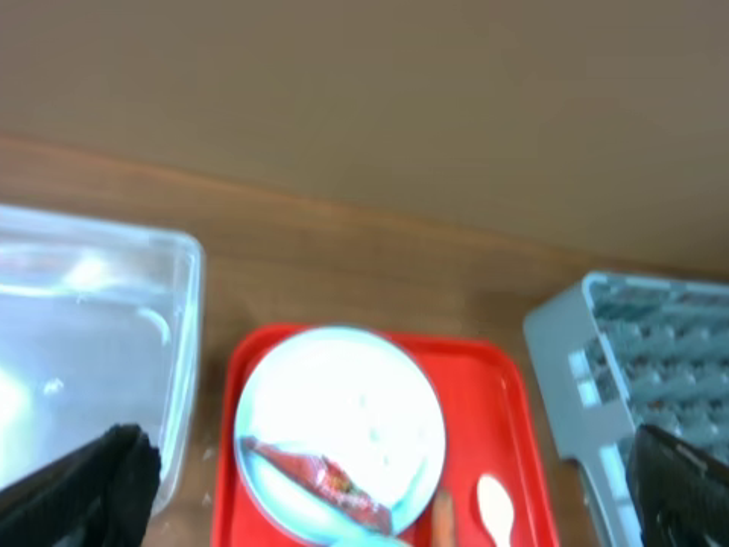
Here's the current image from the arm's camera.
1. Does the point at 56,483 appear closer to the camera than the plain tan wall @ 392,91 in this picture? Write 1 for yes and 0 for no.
1
